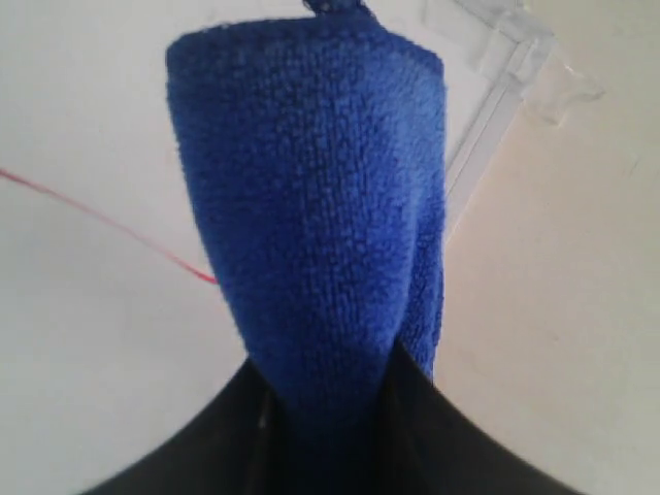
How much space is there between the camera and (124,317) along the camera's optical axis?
0.191 m

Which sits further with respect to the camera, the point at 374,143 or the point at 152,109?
the point at 152,109

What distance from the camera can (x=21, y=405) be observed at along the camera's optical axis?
184 millimetres

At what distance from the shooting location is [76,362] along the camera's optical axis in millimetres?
188

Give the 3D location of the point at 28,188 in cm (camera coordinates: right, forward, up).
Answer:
(-11.0, 18.8, 1.4)

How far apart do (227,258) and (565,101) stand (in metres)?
0.200

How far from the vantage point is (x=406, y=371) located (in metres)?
0.087

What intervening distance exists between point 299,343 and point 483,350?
0.156 metres

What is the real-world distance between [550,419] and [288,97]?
0.205m

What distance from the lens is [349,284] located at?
0.263 feet

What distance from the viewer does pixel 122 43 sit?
0.195 meters

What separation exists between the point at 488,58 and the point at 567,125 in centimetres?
4.7

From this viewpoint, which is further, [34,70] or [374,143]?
[34,70]

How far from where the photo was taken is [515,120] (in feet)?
0.727

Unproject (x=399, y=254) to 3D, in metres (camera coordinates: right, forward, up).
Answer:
(0.012, 0.085, -0.005)

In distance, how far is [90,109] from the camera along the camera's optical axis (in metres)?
0.192

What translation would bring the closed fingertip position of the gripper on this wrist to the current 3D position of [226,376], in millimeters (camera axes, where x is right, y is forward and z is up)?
(-41, 76, -24)

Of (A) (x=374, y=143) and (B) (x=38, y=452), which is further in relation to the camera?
(B) (x=38, y=452)

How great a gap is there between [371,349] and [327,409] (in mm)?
12

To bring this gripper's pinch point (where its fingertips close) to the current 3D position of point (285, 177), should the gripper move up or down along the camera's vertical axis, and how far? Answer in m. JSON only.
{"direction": "up", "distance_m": 0.041}

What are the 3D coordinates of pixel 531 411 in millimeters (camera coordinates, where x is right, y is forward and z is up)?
(87, 219, -79)

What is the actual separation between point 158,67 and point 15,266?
90 millimetres

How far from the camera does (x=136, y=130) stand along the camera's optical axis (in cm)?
19.5

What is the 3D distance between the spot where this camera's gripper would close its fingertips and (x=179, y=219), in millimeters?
103

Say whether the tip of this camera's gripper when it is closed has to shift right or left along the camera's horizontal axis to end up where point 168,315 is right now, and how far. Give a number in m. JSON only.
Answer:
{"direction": "left", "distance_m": 0.062}
